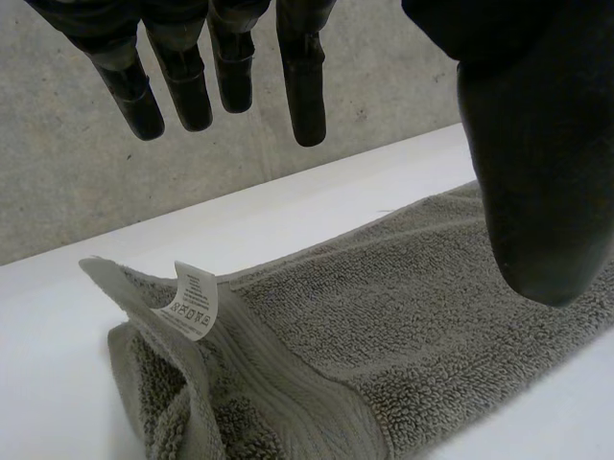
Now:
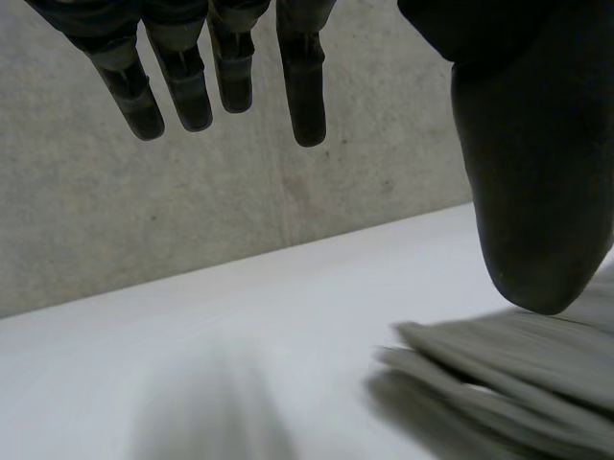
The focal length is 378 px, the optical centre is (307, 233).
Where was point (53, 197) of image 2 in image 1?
[12, 138]
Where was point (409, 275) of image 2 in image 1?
[397, 193]
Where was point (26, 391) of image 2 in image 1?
[34, 332]
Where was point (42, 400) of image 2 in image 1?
[56, 336]
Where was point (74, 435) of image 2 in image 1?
[103, 360]
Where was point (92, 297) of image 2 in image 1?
[73, 244]
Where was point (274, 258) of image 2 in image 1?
[258, 191]
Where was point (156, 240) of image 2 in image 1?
[134, 180]
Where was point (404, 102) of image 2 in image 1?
[375, 25]
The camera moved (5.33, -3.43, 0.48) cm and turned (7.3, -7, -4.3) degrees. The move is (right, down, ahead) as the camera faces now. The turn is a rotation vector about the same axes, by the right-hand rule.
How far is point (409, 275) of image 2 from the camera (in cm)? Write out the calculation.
Match in image 1: (397, 193)
Lens distortion: small
Corrected for the turn = (397, 193) rotated by (-7.3, 7, 4.3) degrees = (448, 250)
Shift in x = 448 − 409 = 39 px
Pixels from centre = 448 − 307 = 141 px
Depth = (focal length × move right − pixels from centre × move ahead) / shift = (378 × 5.33 − 141 × 0.48) / 39 = (2014.74 − 67.68) / 39 = 1947.06 / 39 = 49.9 cm
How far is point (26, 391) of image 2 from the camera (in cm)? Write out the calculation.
Match in image 1: (34, 332)
Lens distortion: small
Corrected for the turn = (34, 332) rotated by (-7.3, 7, 4.3) degrees = (83, 357)
Shift in x = 83 − 26 = 57 px
Pixels from centre = 83 − 307 = -224 px
Depth = (focal length × move right − pixels from centre × move ahead) / shift = (378 × 5.33 − (-224) × 0.48) / 57 = (2014.74 − (-107.52)) / 57 = 2122.26 / 57 = 37.2 cm
